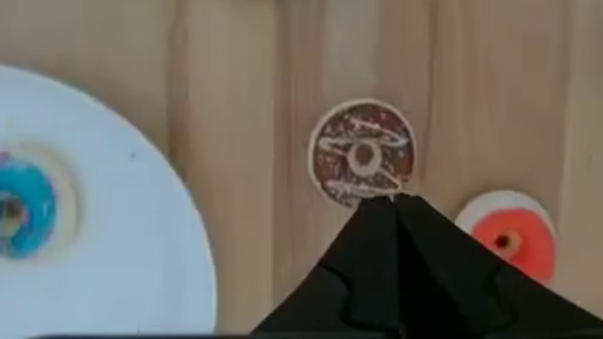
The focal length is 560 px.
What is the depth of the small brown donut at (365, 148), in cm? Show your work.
Real span ~ 4.6 cm
Edges: (310, 153), (414, 153)
Span in the image = 414 - 310 = 104 px
Distance from the camera = focal length * real span / span in the image = 560 * 4.6 / 104 = 24.8 cm
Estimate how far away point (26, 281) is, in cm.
24.8
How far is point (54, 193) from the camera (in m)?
0.230
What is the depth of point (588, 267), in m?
0.280
